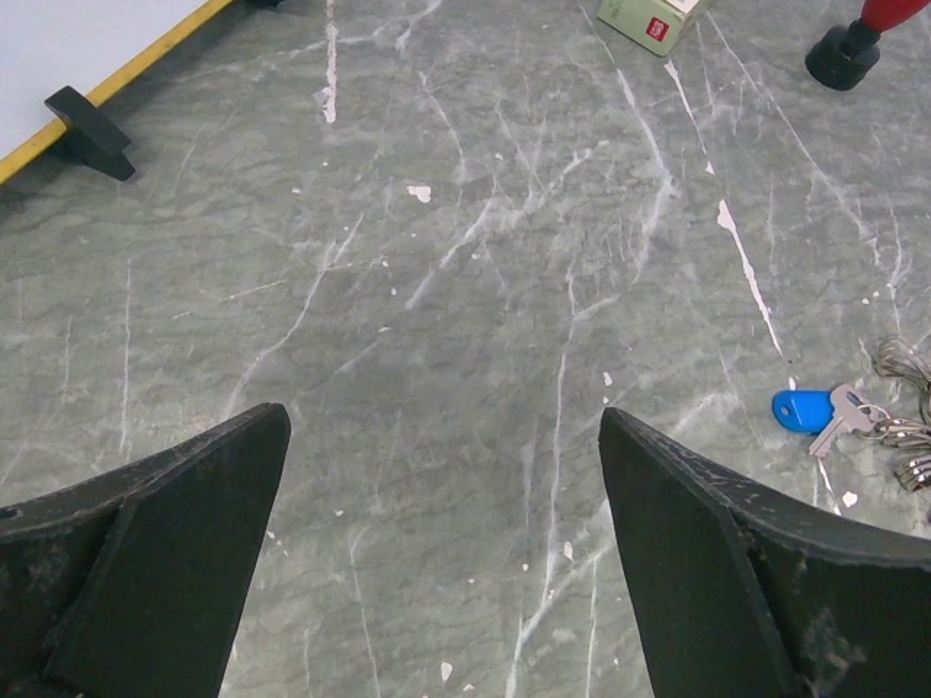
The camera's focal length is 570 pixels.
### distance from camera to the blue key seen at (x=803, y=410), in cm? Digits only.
28.1

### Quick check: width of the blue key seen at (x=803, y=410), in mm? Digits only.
22

